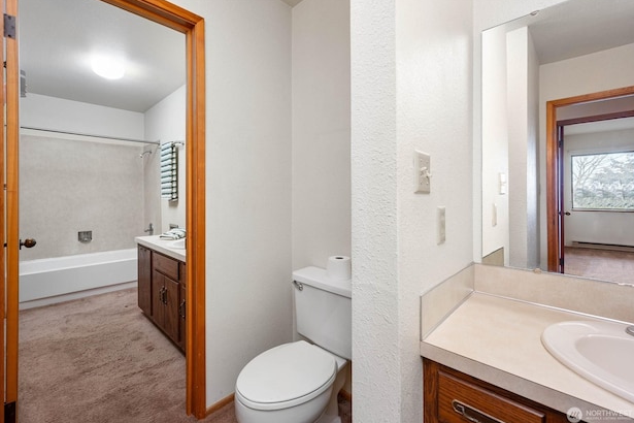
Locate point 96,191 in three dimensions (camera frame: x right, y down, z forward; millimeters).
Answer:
(-3017, -273, 3855)

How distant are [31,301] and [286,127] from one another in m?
3.39

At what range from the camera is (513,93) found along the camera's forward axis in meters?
1.21

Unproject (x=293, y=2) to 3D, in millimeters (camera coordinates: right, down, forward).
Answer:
(-155, -1362, 1866)

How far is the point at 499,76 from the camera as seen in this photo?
120 cm

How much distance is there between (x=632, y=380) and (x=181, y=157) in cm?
357

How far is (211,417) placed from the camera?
150cm

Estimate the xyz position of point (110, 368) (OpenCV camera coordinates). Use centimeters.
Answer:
(-146, 111, 198)

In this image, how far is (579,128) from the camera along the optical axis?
1.11 metres

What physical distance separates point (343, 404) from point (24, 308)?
11.5ft

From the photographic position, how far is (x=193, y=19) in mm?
1420

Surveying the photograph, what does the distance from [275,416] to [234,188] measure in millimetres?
1108

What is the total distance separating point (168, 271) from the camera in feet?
7.02

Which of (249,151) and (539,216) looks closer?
(539,216)

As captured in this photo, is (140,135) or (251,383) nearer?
(251,383)

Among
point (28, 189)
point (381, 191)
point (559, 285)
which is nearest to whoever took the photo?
point (381, 191)

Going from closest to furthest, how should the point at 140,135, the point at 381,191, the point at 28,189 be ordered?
the point at 381,191, the point at 28,189, the point at 140,135

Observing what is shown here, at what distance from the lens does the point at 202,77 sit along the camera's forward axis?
1.45m

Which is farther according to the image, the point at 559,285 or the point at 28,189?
the point at 28,189

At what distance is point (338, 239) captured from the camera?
5.50 feet

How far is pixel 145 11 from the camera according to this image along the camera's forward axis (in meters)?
1.32

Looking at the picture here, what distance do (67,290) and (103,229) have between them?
954mm

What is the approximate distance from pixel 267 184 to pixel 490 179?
119 centimetres
